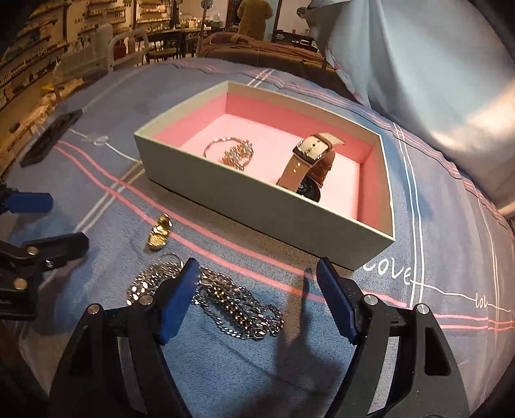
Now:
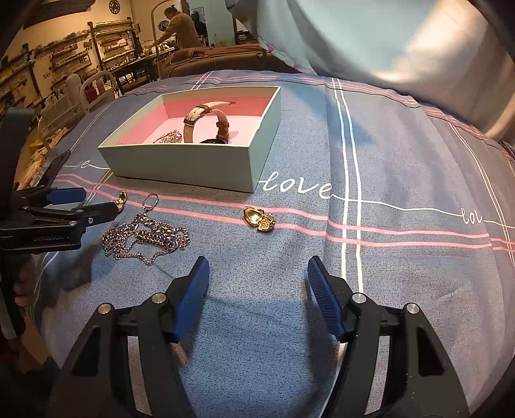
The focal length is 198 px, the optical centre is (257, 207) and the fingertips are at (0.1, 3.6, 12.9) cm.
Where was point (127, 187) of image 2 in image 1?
[169, 206]
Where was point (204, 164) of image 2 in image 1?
[316, 230]
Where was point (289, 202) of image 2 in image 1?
[385, 288]
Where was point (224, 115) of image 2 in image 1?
[334, 156]
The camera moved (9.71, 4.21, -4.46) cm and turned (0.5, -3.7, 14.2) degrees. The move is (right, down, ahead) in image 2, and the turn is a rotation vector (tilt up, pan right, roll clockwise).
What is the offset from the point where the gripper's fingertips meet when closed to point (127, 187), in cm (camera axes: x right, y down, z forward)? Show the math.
Same point in image 1: (169, 206)
Lens distortion: too large to triangulate
Estimated depth ≈ 19.9 cm
Right of the camera ≈ -15.5 cm
Down from the camera ≈ -2.5 cm
From the fingertips = (right, down, depth) - fingertips = (-15.5, -2.5, 19.9) - (0.1, 3.6, 12.9) = (-15.6, -6.1, 7.0) cm
If I closed now, would that point be between the fingertips? no
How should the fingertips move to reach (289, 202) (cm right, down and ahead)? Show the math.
Same point in image 1: (385, 288)
Lens distortion: too large to triangulate
Estimated depth ≈ 16.4 cm
Right of the camera = (x - centre x) × depth / focal length = (289 - 257) × 16.4 / 198 = 2.7 cm
Down from the camera = (y - centre y) × depth / focal length = (202 - 207) × 16.4 / 198 = -0.4 cm
From the fingertips = (right, down, depth) - fingertips = (2.7, -0.4, 16.4) - (0.1, 3.6, 12.9) = (2.6, -4.0, 3.5) cm
If I closed now, would that point be between the fingertips? no
